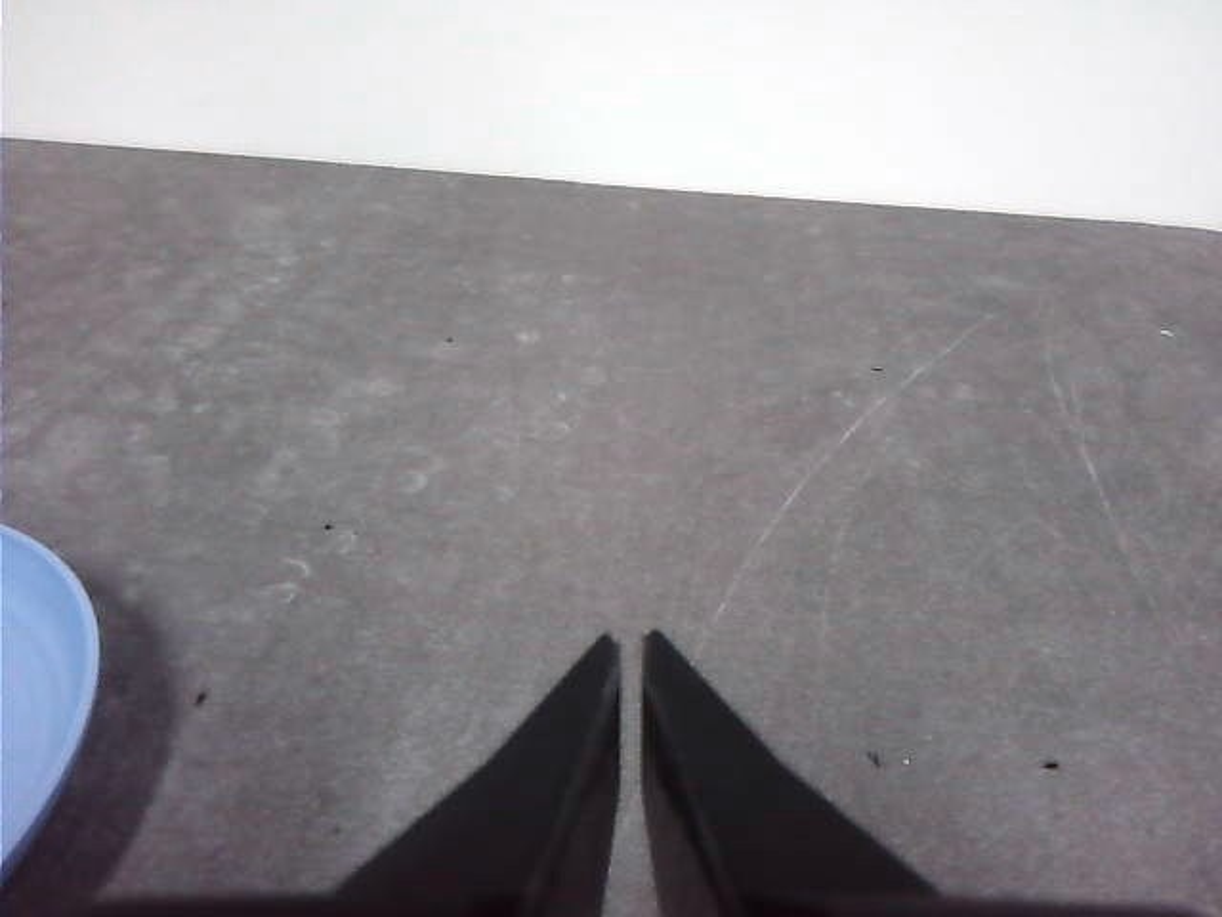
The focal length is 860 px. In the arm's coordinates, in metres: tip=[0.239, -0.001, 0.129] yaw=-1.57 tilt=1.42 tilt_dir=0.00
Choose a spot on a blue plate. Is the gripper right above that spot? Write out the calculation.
Blue plate: at (39, 698)
Going straight down, the gripper lands: below the picture
Gap right in the picture ≈ -0.164 m
Gap up in the picture ≈ 0.086 m
Picture right, in the arm's axes = (cos(yaw), sin(yaw)) = (cos(-1.57), sin(-1.57)) = (0.001, -1.000)
Picture up, in the arm's axes = (-sin(yaw), cos(yaw)) = (1.000, 0.001)
Move = gap right × picture right + gap up × picture up = -0.164 × (0.001, -1.000) + 0.086 × (1.000, 0.001) = (0.086, 0.164) m
New position = tip + move = (0.239, -0.001) + (0.086, 0.164) = (0.325, 0.163) m
Length of the move = √(0.086² + 0.164²) = 0.185 m
Lined up (within 0.02 m)? 0.185 ≥ 0.02, so no
